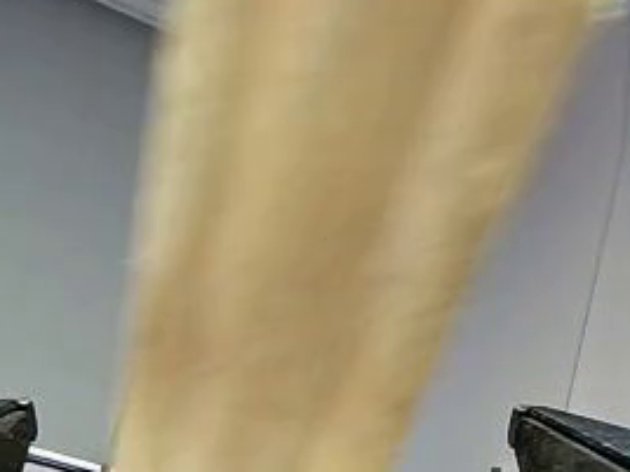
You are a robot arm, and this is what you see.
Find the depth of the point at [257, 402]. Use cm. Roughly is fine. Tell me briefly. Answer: From where the picture was taken, the point at [257, 402] is about 9 cm away.
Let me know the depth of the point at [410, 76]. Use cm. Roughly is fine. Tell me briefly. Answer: The z-distance from the camera to the point at [410, 76] is 8 cm.
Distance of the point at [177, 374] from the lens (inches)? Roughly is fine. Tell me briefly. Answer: The range from the camera to the point at [177, 374] is 4 in.
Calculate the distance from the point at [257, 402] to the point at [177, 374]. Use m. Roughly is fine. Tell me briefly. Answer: The straight-line distance between the point at [257, 402] and the point at [177, 374] is 0.01 m.
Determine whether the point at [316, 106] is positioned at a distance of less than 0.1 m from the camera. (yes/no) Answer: Yes.
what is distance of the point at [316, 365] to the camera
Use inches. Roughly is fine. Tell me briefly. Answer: The estimated depth of the point at [316, 365] from the camera is 3 in.
